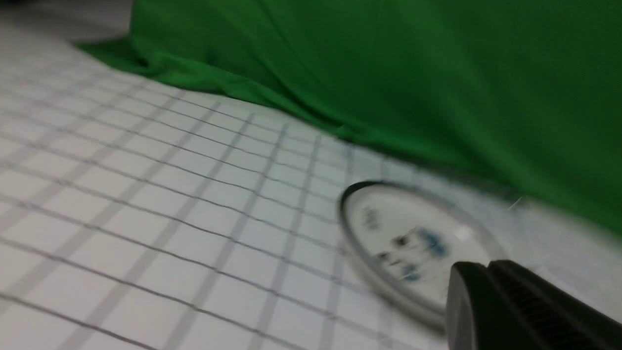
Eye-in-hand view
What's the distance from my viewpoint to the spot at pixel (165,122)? 508 mm
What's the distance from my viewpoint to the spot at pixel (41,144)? 403 mm
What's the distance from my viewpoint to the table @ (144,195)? 378 mm
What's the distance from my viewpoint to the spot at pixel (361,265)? 369 mm
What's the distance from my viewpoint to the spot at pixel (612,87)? 614 mm
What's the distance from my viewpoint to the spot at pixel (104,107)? 501 mm
